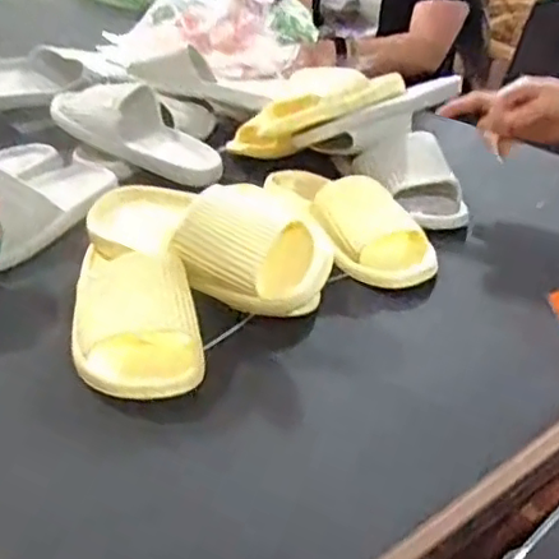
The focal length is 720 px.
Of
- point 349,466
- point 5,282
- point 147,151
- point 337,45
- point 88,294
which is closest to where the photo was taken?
point 349,466

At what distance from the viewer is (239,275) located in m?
0.630

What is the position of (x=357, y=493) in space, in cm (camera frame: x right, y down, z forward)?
(6.2, 16.9, 55.7)

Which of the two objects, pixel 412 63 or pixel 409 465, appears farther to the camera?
pixel 412 63

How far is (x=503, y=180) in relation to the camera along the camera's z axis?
948 mm

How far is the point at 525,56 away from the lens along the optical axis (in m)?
1.432

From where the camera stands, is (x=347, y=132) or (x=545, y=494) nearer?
(x=545, y=494)

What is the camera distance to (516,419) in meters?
0.588

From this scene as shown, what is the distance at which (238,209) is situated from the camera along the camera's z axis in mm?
654

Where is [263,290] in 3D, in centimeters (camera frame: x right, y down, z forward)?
(-1.4, 1.0, 63.1)

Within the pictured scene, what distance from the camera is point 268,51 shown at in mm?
1289

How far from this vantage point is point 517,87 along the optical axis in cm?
88.1

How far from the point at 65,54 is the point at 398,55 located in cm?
60.5

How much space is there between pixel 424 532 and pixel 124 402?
26.1 centimetres

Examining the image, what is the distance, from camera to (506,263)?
801mm

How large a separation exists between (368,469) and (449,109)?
0.544 metres

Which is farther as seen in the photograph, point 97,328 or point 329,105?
point 329,105

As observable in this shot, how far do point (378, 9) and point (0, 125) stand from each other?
0.844 m

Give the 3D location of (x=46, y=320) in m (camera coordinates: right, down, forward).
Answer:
(-0.215, 0.038, 0.657)

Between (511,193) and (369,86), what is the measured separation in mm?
226

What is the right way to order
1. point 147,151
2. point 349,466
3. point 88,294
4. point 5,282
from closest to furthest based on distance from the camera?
point 349,466 < point 88,294 < point 5,282 < point 147,151

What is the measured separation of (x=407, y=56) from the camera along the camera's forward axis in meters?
1.389

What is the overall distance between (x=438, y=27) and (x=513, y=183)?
617 millimetres
